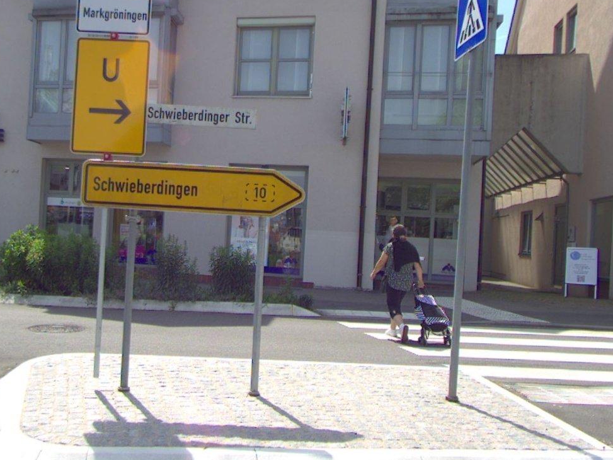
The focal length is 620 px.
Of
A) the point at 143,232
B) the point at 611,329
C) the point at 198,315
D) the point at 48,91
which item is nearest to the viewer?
the point at 198,315

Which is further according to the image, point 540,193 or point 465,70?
point 540,193

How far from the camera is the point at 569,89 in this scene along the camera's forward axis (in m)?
18.1

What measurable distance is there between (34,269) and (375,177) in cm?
908

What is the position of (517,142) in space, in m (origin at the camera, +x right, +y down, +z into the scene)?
(6.07, -2.49, 19.72)

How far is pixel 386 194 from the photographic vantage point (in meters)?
17.8

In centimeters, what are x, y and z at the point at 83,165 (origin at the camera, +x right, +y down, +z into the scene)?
(-174, -49, 464)

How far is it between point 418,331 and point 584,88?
12.0 m

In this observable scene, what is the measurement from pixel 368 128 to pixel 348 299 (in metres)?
4.18

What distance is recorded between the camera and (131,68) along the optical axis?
475 cm

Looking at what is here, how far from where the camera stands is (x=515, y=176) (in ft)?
73.6

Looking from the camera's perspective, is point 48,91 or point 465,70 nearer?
point 465,70

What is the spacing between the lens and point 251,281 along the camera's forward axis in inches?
538

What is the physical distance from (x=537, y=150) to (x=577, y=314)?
849cm

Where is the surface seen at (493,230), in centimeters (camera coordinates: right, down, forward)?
(737, 1, 2686)

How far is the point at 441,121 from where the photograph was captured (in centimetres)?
1441

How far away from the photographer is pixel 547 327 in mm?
10034

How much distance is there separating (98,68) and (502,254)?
22.4 meters

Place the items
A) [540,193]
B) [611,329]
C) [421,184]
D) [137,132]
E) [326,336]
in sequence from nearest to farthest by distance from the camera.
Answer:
[137,132]
[326,336]
[611,329]
[421,184]
[540,193]

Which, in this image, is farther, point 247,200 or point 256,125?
point 256,125

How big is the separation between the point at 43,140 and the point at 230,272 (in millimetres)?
6804

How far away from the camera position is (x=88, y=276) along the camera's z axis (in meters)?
10.6

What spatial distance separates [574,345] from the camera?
8601mm
